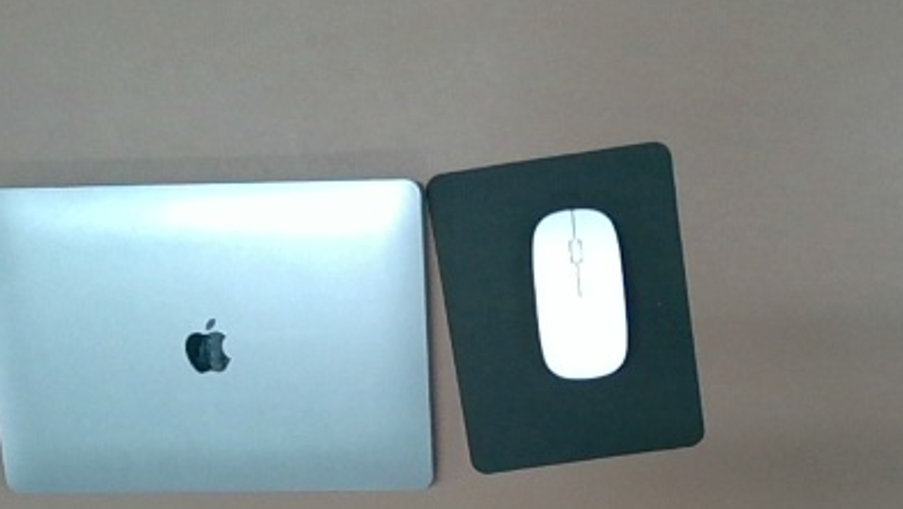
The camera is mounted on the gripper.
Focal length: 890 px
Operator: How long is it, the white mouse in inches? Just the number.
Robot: 4.5
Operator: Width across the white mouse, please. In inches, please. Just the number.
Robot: 2.2
